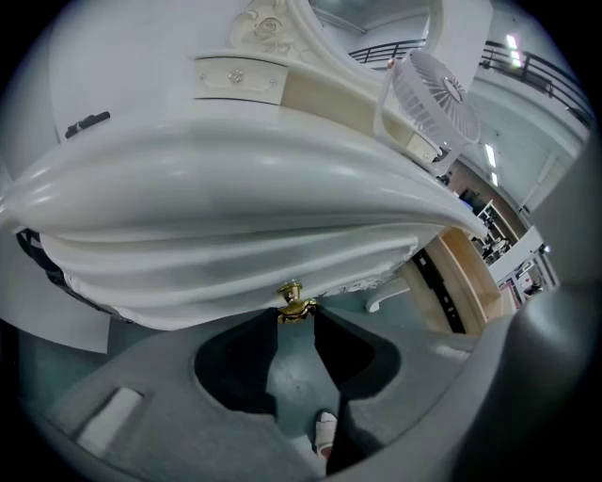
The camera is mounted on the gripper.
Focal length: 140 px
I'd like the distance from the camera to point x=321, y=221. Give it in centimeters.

About 7.7 centimeters

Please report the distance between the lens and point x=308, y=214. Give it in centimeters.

About 7.1 centimeters

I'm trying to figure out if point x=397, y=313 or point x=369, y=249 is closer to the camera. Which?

Point x=369, y=249

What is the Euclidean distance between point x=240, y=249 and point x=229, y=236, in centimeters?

About 0.9 centimeters

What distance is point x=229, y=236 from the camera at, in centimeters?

About 6.6 centimeters

